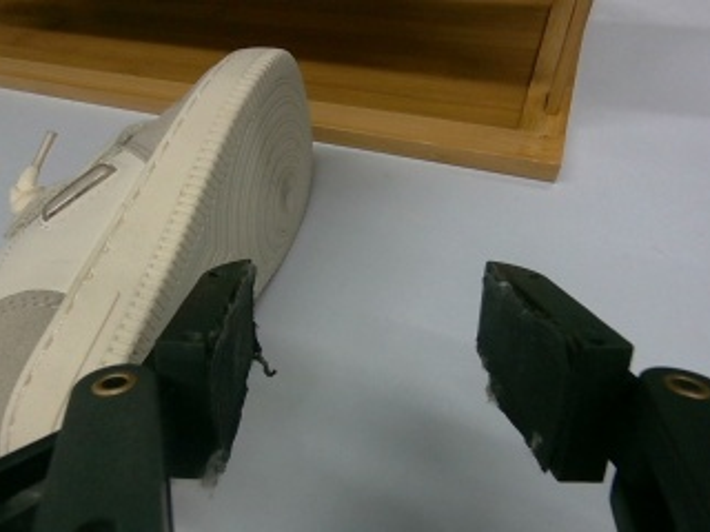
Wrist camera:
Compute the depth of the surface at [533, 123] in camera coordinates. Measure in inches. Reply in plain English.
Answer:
Looks like 8.7 inches.
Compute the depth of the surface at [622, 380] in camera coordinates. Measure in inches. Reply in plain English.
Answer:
Looks like 2.8 inches.
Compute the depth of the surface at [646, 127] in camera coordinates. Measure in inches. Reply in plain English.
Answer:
Looks like 9.1 inches.
